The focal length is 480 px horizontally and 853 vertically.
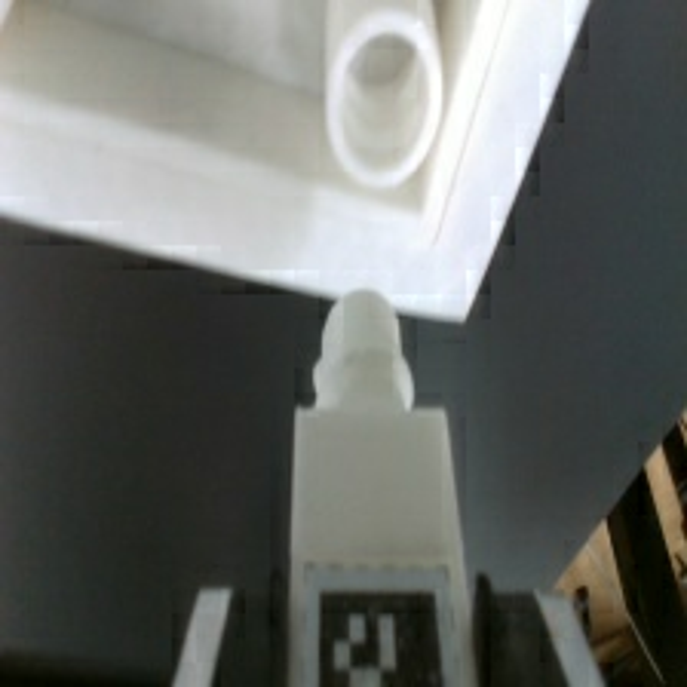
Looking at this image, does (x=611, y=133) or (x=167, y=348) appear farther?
(x=167, y=348)

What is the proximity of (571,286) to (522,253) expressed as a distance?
29mm

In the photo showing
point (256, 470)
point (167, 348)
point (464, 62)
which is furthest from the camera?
point (256, 470)

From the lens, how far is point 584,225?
0.657 ft

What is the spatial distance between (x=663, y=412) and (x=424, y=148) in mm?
202

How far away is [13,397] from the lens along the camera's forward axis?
0.235 metres

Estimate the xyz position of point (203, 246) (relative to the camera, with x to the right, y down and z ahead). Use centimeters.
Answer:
(-4.7, -1.7, 15.7)

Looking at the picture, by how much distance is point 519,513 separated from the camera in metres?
0.309

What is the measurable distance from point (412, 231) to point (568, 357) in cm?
12.2

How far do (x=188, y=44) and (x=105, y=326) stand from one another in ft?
0.324

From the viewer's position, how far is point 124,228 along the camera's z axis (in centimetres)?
15.2

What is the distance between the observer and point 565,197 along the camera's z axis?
19.3cm

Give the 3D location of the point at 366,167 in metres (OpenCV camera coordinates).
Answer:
(0.005, -0.029, 0.145)

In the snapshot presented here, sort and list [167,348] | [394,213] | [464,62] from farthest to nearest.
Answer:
1. [167,348]
2. [394,213]
3. [464,62]

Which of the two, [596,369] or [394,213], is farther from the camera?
[596,369]

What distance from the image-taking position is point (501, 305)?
0.723 ft

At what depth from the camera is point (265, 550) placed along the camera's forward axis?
321mm

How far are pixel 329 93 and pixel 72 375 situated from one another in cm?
16.5

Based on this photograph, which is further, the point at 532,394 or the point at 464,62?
the point at 532,394

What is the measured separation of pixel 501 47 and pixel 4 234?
0.611 feet

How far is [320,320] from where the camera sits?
0.719ft

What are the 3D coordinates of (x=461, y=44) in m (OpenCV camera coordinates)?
(0.032, -0.046, 0.135)

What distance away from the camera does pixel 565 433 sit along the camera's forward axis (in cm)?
27.1
